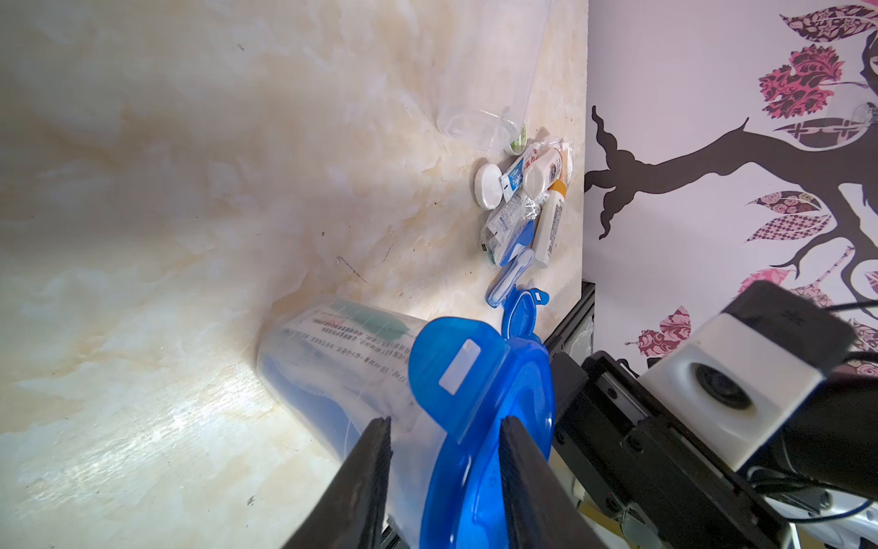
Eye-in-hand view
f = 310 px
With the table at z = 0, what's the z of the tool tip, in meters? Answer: 0.135 meters
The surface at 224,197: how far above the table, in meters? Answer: 0.000 meters
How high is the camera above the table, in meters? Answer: 0.190 meters
